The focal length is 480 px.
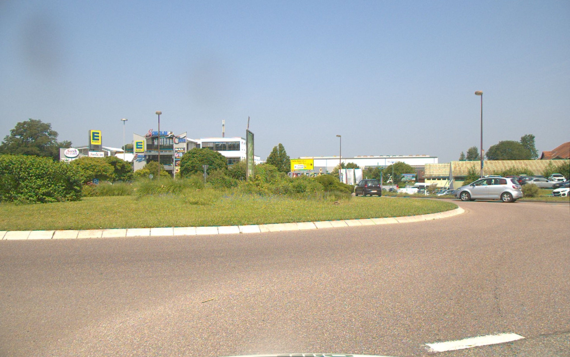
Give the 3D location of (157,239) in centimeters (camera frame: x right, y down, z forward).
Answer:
(-281, 129, 1018)

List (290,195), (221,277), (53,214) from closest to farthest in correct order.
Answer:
(221,277), (53,214), (290,195)

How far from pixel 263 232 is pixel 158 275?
4.65m

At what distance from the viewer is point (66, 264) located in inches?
303

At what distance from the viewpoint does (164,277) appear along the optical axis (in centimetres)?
681

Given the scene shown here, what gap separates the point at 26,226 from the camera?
35.7ft

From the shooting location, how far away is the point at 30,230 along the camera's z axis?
10637 millimetres

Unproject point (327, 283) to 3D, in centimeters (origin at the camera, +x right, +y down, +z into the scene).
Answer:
(51, 139, 649)

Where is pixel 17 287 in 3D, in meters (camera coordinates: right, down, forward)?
(-3.62, 1.41, 6.38)

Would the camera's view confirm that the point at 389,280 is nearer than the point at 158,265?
Yes

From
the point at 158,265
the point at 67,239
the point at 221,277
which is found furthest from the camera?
the point at 67,239

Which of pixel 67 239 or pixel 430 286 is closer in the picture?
pixel 430 286

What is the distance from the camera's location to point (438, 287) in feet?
20.4

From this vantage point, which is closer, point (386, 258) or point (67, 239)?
point (386, 258)

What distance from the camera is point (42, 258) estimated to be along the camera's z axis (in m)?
8.45

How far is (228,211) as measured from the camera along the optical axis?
1397cm

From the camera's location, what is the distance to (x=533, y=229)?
12.8m

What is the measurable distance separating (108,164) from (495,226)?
4928 cm

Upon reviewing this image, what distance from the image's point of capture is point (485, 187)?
31228mm

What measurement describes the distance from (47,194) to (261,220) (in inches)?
404

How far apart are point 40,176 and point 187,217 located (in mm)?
8617

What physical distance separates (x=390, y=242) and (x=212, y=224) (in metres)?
4.23

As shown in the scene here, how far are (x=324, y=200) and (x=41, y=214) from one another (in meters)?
9.56
